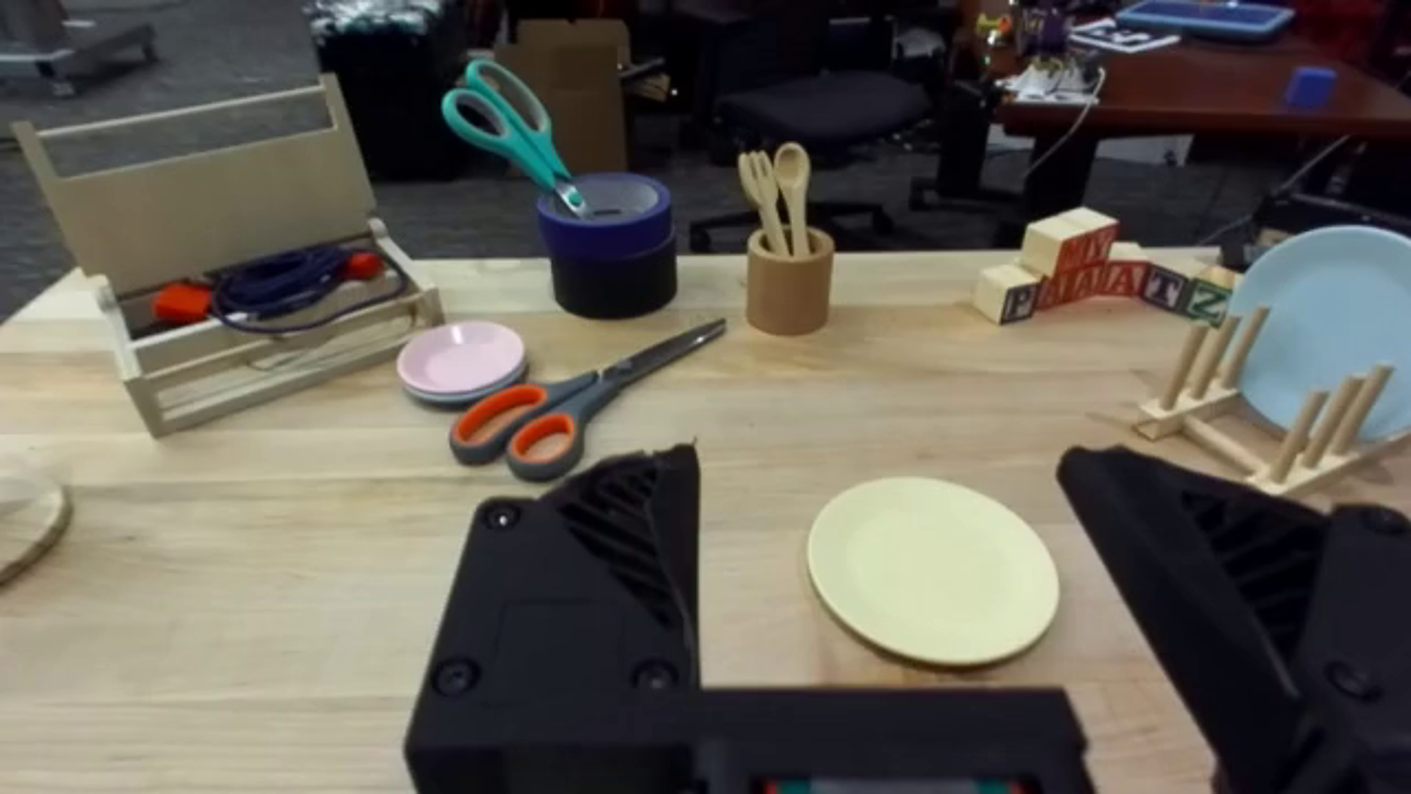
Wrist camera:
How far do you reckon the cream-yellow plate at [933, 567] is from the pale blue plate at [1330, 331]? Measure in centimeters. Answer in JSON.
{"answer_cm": 26.2}
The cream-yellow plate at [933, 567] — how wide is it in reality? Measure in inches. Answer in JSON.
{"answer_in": 4.5}
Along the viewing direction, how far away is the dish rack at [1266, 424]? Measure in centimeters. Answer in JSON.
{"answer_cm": 47.3}
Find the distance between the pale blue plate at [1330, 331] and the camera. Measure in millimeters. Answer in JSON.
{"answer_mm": 432}
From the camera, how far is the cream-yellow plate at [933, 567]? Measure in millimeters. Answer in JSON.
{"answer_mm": 380}
